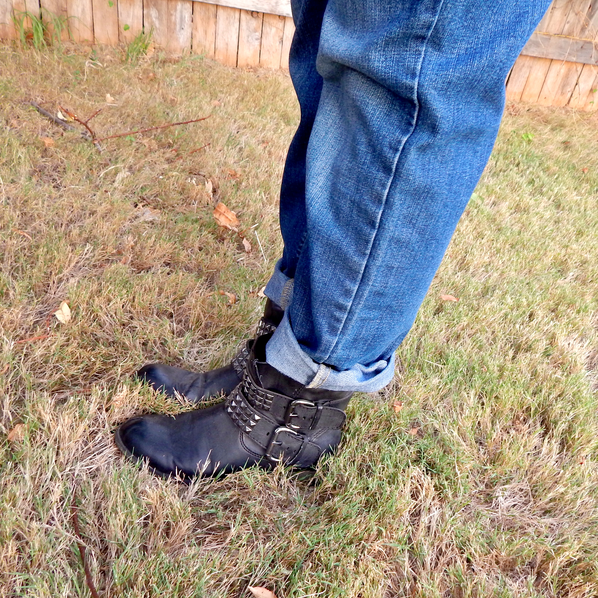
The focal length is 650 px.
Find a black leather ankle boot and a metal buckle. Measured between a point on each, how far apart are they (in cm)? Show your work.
Black leather ankle boot: at (240, 427), depth ≈ 73.8 cm
Metal buckle: at (276, 442), depth ≈ 73.2 cm
Gap across the image ≈ 4.3 cm
Depth gap = 73.8 - 73.2 = 0.6 cm
Distance = √(gap across the image² + depth gap²) = √(4.3² + 0.6²) = 4.3 cm
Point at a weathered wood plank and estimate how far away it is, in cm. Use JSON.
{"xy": [226, 35], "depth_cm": 218.3}
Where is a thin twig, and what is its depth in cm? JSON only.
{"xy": [152, 129], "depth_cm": 138.7}
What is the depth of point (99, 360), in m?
0.821
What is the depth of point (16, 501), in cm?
63.8
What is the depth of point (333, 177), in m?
0.603
